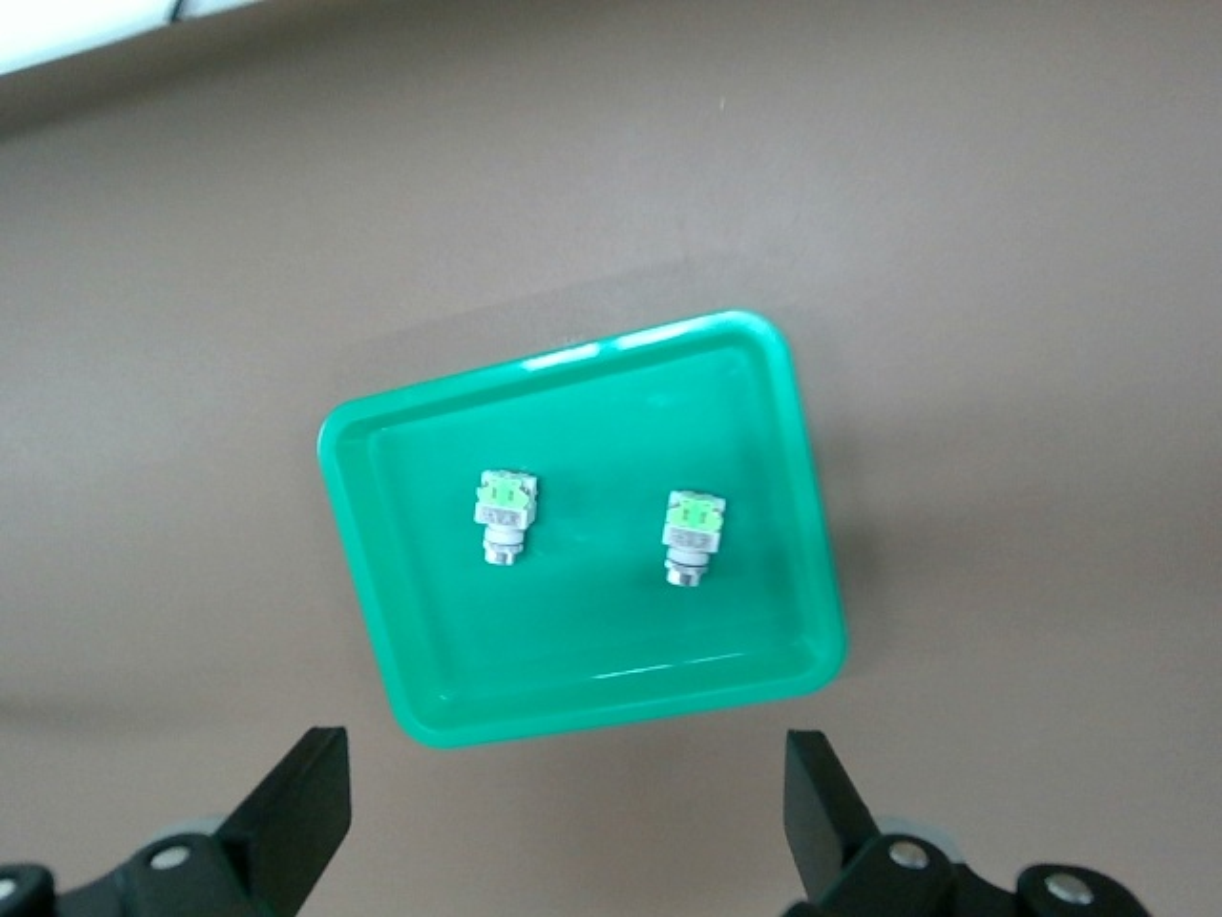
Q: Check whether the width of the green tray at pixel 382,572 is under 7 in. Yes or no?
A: No.
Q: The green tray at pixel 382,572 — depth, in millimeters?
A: 538 mm.
